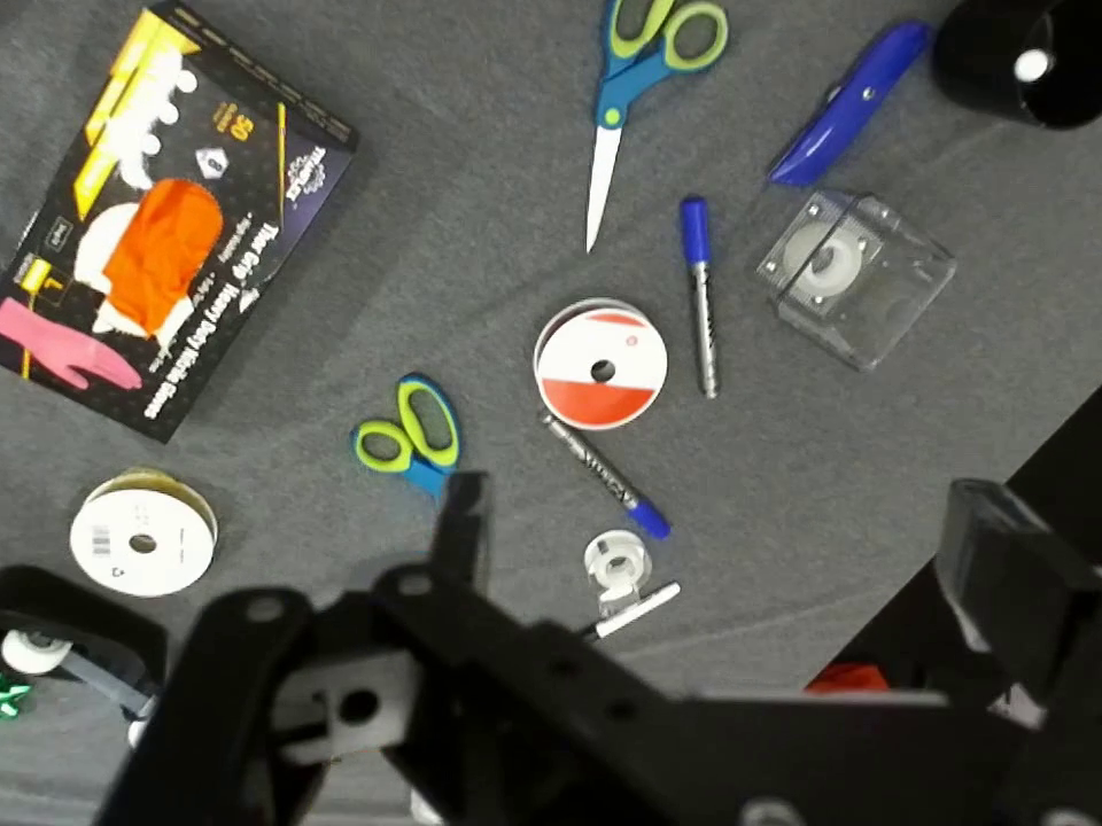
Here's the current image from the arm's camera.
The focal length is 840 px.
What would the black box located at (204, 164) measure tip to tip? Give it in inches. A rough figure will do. 10 inches
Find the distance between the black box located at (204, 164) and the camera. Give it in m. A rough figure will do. 0.49 metres
